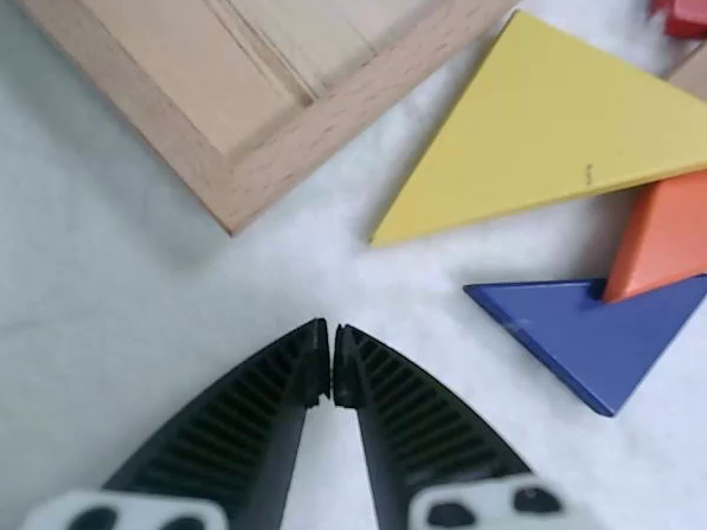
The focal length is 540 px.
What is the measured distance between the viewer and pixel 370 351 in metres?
0.118

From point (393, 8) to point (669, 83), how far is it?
7.1cm

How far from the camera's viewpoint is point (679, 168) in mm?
130

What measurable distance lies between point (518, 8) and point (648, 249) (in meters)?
0.071

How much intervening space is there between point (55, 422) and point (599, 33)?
167mm

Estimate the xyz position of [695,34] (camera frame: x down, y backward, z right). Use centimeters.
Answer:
(-6.1, -14.3, 9.1)

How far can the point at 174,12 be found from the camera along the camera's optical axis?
4.93 inches

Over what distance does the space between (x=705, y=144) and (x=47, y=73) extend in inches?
6.18

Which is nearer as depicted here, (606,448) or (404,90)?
(404,90)

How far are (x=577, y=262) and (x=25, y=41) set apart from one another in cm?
14.5

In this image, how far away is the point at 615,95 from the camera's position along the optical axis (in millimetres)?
131

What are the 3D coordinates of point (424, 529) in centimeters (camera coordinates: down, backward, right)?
(3.4, -7.0, 0.9)

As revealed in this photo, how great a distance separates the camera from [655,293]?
0.446ft

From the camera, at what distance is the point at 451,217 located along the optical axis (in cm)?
12.8

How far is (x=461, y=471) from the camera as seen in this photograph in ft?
0.277

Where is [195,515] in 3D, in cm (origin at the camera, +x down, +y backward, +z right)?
(3.4, -7.3, -2.1)

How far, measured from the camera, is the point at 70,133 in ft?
0.407

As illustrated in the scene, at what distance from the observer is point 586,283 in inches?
5.27

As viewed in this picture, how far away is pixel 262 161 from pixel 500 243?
0.213ft

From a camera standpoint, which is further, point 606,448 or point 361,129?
point 606,448
